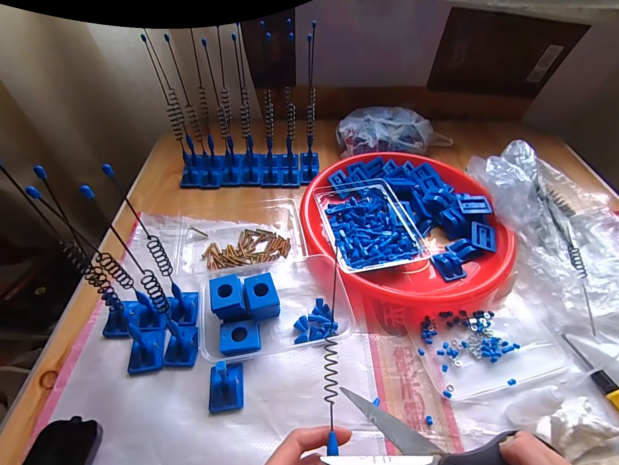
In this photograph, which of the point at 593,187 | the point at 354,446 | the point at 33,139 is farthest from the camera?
the point at 33,139

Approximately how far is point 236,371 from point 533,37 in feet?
2.499

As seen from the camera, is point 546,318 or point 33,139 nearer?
point 546,318

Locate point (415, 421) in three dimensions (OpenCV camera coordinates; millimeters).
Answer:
(105, 188, 317)

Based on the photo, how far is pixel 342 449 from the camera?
0.301 meters

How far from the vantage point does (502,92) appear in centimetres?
70.3

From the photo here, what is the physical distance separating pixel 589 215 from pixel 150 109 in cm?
81.3

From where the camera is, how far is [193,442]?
0.302 meters

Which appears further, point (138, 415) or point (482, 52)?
point (482, 52)

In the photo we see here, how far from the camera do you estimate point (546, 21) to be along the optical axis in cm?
57.1

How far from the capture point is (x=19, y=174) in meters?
0.666

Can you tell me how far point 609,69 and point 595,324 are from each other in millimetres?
667

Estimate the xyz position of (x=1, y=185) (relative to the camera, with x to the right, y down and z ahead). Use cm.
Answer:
(-63.9, -9.8, 66.1)

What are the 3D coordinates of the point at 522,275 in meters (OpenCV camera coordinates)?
(0.291, 0.058, 0.436)

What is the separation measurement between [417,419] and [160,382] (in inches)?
10.55

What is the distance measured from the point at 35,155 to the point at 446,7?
0.886 metres

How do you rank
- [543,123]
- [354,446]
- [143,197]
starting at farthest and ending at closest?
[543,123] > [143,197] > [354,446]

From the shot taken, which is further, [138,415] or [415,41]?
[415,41]

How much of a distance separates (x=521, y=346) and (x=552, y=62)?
57.8 cm

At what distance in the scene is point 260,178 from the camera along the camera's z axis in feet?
1.853

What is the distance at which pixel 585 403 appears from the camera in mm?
324

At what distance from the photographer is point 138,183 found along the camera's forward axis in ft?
1.837

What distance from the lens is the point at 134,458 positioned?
291 mm
